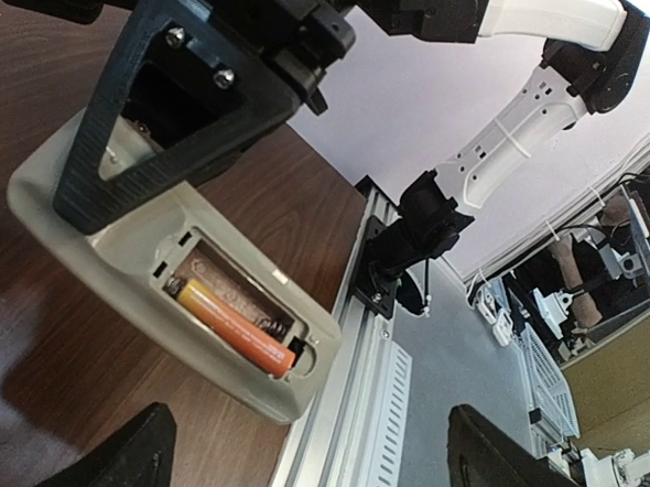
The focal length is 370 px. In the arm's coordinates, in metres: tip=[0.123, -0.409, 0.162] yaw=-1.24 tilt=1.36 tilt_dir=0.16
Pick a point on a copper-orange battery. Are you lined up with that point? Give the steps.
Copper-orange battery: pixel (227, 323)
Where the gripper would land if it went straight down: (146, 481)
Gap right in the image ≈ -0.026 m (as if seen from straight overhead; perspective puts the point's pixel right of the landing spot)
Gap up in the image ≈ 0.030 m
Image right, in the arm's axes = (cos(yaw), sin(yaw)) = (cos(-1.24), sin(-1.24)) = (0.325, -0.946)
Image up, in the arm's axes = (-sin(yaw), cos(yaw)) = (0.946, 0.325)
Move = gap right * image right + gap up * image up = -0.026 * (0.325, -0.946) + 0.030 * (0.946, 0.325) = (0.020, 0.034) m
New position = tip + move = (0.123, -0.409) + (0.020, 0.034) = (0.143, -0.375) m
Length of the move = sqrt(0.020^2 + 0.034^2) = 0.039 m
Lined up (within 0.02 m)? 0.039 >= 0.02, so no
